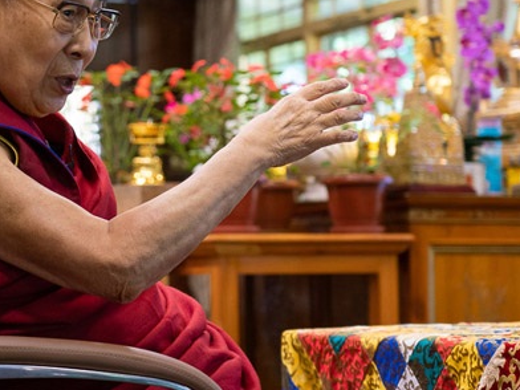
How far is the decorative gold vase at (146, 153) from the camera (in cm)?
389.5
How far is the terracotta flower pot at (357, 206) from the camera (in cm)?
359.6
